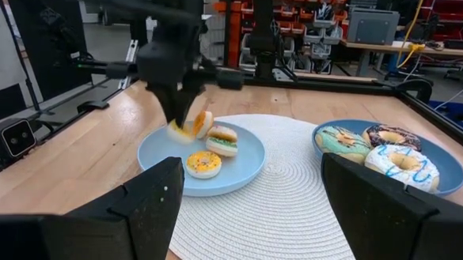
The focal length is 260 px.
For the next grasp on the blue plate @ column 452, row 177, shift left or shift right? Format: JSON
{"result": "right"}

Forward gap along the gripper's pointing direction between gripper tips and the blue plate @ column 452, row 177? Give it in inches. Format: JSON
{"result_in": 7.4}

